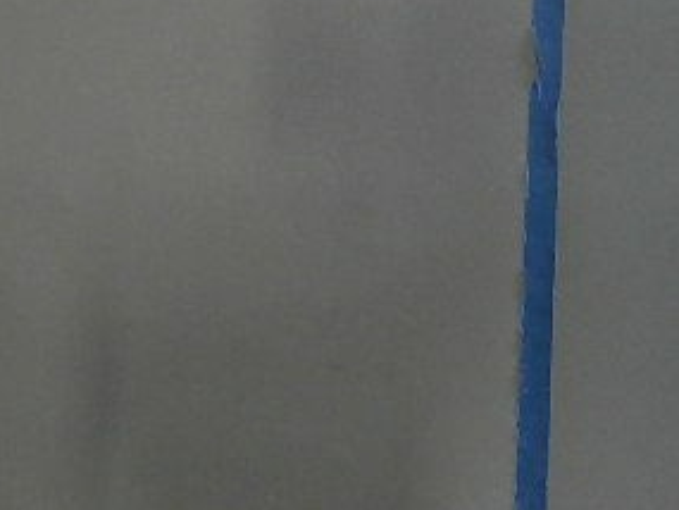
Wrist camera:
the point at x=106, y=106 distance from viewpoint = 36.3 cm
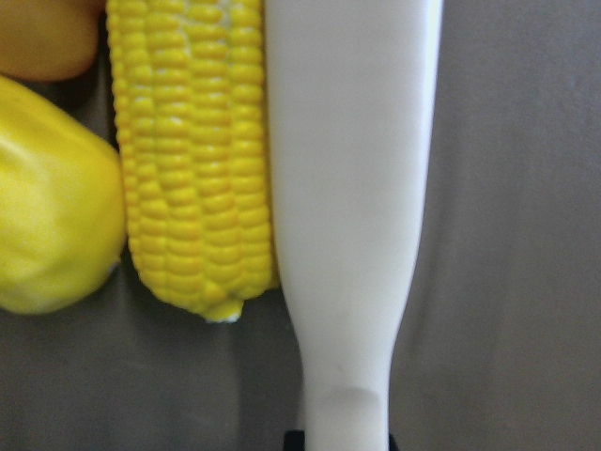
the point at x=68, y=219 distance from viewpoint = 12.1 cm
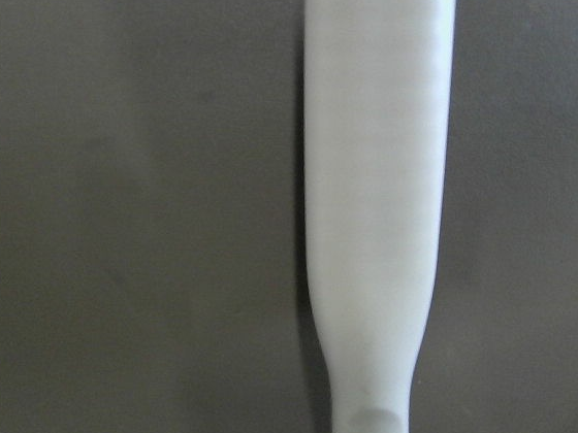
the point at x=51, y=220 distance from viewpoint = 20.1 cm
